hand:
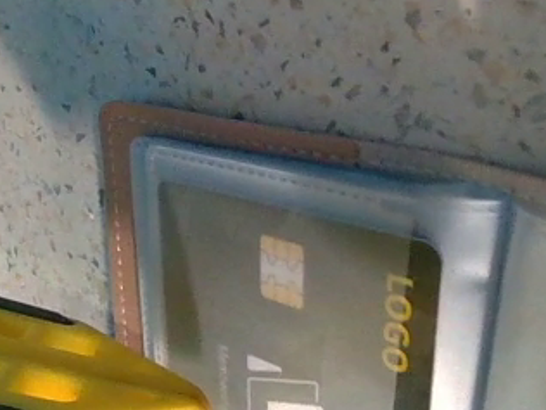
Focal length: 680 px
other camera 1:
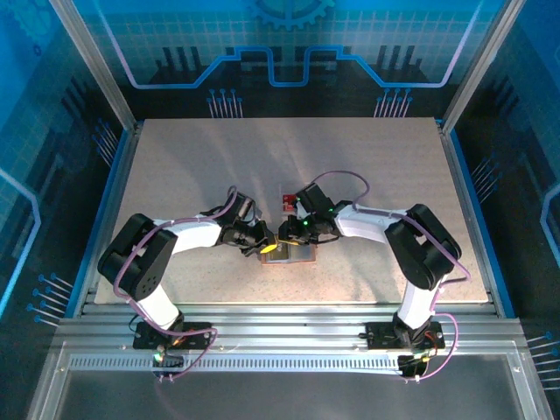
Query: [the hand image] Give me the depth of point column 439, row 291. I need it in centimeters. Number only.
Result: 9.1
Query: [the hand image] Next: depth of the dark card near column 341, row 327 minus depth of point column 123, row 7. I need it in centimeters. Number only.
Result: -3.2
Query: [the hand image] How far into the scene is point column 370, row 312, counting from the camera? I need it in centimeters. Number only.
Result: 9.8
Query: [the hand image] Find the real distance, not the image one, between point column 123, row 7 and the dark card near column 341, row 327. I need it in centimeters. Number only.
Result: 7.7
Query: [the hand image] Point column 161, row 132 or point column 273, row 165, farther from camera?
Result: point column 161, row 132
